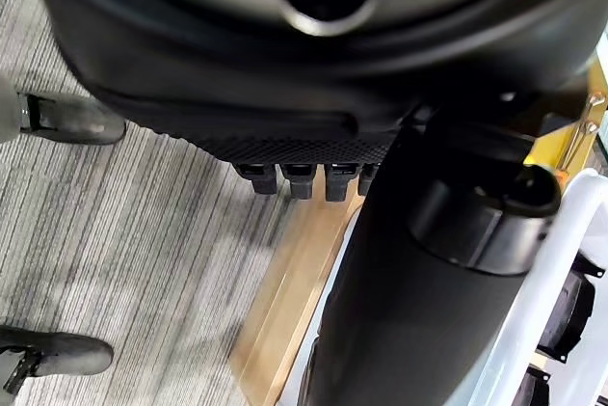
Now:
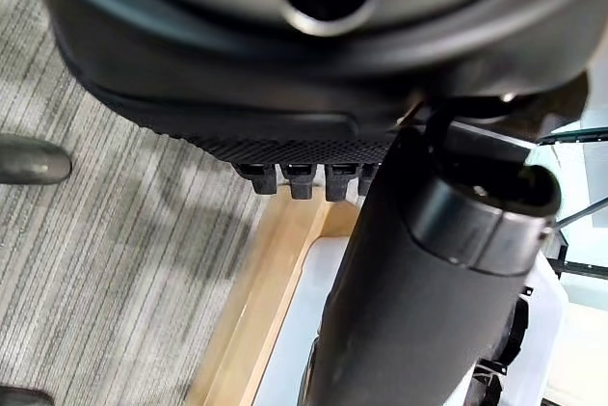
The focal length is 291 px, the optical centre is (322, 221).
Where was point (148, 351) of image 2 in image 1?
[197, 310]
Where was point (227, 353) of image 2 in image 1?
[269, 317]
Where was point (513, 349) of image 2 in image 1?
[573, 337]
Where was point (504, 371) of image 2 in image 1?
[563, 359]
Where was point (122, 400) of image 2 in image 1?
[173, 354]
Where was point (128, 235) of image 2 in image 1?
[178, 198]
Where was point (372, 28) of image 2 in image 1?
on the gripper
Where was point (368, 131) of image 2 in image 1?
on the gripper
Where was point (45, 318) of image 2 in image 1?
[106, 273]
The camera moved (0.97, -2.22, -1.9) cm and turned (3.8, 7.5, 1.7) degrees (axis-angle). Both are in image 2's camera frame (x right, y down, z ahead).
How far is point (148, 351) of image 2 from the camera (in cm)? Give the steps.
Same point in image 1: (197, 310)
Lens distortion: small
With the camera's turn undone = (197, 310) rotated by (-3.8, -7.5, -1.7) degrees = (148, 343)
Shift in y = 343 - 351 = -8 px, too small to triangulate
Estimated depth ≈ 52.8 cm
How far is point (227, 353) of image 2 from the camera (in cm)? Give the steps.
Same point in image 1: (269, 317)
Lens distortion: small
With the camera's turn undone = (269, 317) rotated by (-3.8, -7.5, -1.7) degrees = (230, 345)
Shift in y = 345 - 353 = -8 px, too small to triangulate
Estimated depth ≈ 53.7 cm
